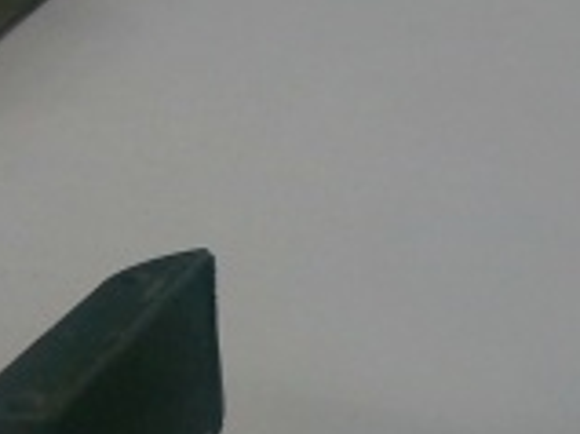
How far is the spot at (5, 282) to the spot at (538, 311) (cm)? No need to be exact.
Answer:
Approximately 16 centimetres.
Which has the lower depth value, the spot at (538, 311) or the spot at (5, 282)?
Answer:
Going with the spot at (538, 311).
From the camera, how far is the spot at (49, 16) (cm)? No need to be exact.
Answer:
Depth: 38 centimetres.
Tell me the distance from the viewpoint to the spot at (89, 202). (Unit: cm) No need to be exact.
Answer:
It's about 28 centimetres away.
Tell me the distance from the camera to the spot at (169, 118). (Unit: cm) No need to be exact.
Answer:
Maybe 30 centimetres.
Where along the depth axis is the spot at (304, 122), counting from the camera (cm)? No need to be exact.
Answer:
I'd say 28 centimetres.
